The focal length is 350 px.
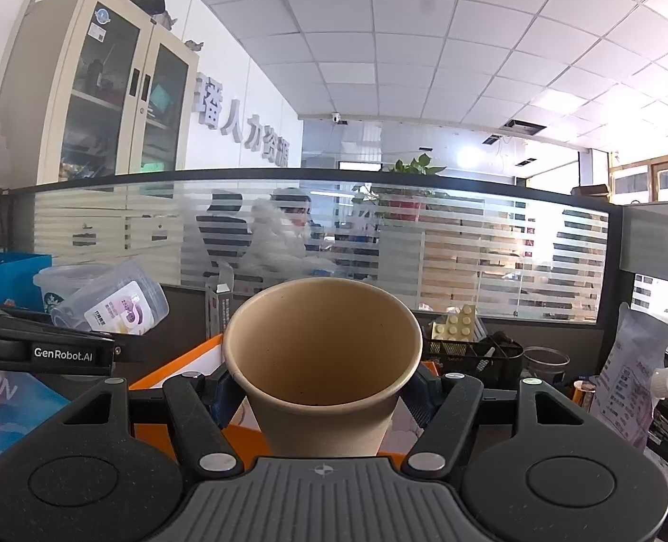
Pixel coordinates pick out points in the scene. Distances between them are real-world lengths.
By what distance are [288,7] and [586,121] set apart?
373.9 centimetres

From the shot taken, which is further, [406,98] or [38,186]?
[406,98]

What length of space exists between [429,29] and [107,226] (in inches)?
107.63

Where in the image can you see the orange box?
(175, 368)

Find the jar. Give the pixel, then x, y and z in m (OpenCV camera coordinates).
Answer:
(115, 306), at (-0.143, 0.023, 0.201)

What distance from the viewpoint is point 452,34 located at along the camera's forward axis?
7.460 feet

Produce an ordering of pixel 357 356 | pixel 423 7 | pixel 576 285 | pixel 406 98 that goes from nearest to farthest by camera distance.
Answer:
pixel 357 356 < pixel 576 285 < pixel 423 7 < pixel 406 98

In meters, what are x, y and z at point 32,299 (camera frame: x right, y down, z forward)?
(-0.550, 0.052, 0.474)

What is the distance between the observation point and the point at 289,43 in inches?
106.28

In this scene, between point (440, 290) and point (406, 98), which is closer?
point (440, 290)

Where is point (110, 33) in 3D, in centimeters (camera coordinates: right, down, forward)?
(-74.9, -81.3, 81.9)

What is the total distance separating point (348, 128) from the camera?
4908 millimetres

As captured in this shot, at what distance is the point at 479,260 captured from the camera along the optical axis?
0.53 metres

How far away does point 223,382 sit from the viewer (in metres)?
0.10

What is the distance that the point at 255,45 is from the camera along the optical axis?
106.26 inches

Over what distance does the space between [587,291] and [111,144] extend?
1391mm

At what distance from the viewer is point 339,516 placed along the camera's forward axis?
0.142 feet

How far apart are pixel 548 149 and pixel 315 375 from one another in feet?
19.16

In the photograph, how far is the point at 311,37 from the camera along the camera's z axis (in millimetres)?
2585
